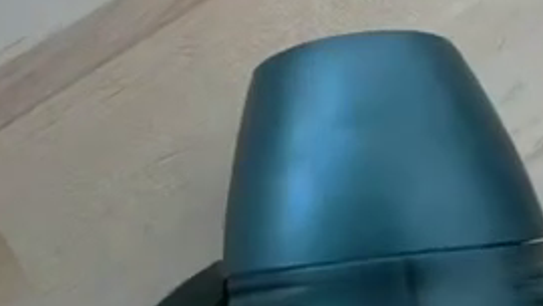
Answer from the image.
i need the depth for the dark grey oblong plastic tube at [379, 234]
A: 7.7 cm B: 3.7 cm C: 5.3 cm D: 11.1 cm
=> A: 7.7 cm
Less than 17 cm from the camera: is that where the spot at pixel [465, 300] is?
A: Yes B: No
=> A: Yes
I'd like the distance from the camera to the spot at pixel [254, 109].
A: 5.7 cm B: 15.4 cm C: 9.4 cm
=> C: 9.4 cm
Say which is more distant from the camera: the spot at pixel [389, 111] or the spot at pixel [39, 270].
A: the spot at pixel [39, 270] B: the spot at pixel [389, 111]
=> A: the spot at pixel [39, 270]
